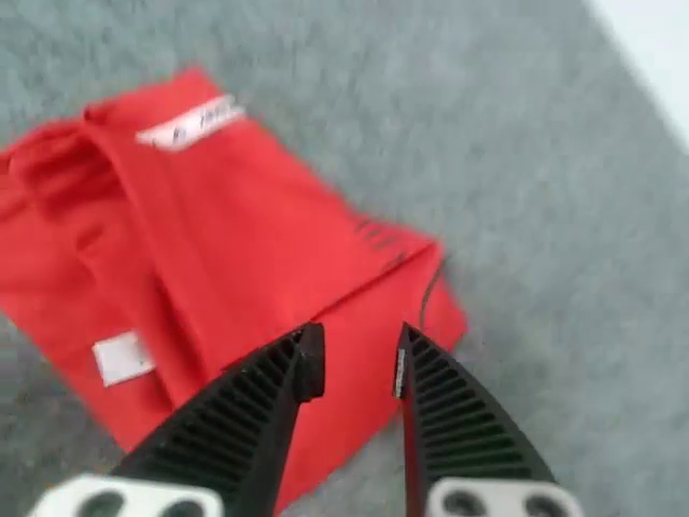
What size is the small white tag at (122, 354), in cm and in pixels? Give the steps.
Real span ≈ 1.5 cm
Edge pixels: (116, 336), (130, 378)
Span in pixels = √((130 − 116)² + (378 − 336)²) = 44 px
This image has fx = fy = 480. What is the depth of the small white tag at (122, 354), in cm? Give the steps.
Depth = focal length × real span ÷ span in pixels = 480 × 1.5 ÷ 44 = 16.4 cm
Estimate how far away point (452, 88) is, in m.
0.258
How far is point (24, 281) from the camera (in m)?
0.167
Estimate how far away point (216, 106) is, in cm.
19.9
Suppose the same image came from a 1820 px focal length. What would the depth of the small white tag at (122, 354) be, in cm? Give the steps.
Depth = focal length × real span ÷ span in pixels = 1820 × 1.5 ÷ 44 = 62.0 cm
